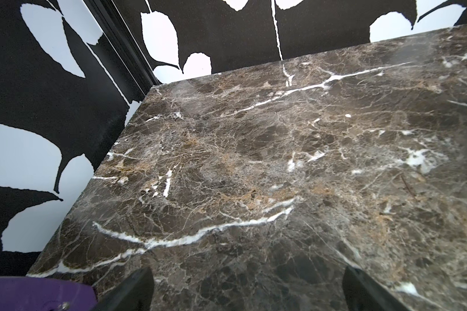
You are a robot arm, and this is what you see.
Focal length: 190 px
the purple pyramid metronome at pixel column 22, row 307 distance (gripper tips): 0.15 m.
